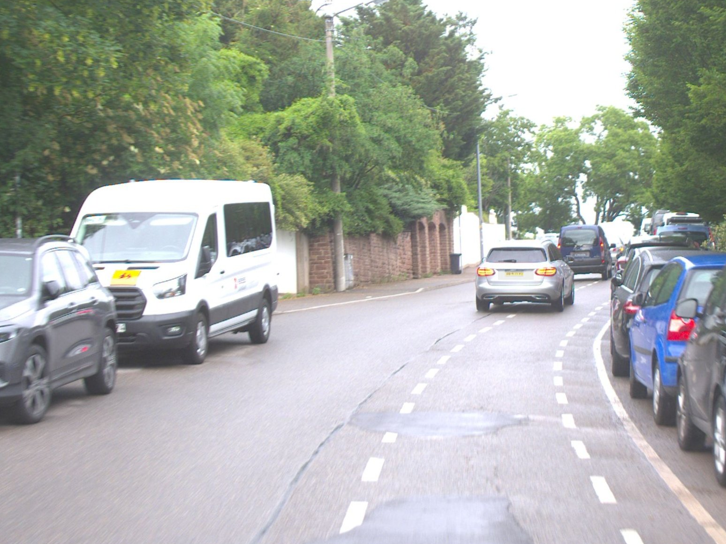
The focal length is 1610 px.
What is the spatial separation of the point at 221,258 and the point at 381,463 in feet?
32.7

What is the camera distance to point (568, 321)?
2930cm

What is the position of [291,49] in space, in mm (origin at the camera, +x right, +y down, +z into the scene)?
(-2592, -8017, 58319)

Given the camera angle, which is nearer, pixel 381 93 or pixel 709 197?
pixel 381 93

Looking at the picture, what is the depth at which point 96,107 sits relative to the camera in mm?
28726

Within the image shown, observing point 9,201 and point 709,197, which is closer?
point 9,201

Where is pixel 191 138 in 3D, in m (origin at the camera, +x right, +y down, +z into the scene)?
(-3.19, -2.46, 29.86)

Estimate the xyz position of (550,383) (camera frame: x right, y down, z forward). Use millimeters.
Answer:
(2118, 1248, 18127)

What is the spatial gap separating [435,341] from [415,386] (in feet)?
21.9

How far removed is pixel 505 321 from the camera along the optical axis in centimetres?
2916

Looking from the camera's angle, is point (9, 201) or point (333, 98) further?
point (333, 98)

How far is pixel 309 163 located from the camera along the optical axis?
158 feet

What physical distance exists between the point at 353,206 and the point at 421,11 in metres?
31.5

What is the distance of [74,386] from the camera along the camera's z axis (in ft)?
49.9

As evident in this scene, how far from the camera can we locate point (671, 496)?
10.2 m

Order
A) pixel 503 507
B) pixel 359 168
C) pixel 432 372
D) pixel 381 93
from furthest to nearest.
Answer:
pixel 381 93 > pixel 359 168 > pixel 432 372 > pixel 503 507

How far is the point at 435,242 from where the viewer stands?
6611 centimetres

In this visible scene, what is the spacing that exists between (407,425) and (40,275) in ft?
13.8

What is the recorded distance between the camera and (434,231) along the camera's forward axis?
66156 millimetres

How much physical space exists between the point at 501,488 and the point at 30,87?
17.6 meters

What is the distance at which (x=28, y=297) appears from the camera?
48.7 ft

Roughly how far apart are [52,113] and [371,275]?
23041 millimetres

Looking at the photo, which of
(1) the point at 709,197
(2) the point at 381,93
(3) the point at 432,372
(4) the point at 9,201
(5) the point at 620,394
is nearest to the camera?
(5) the point at 620,394
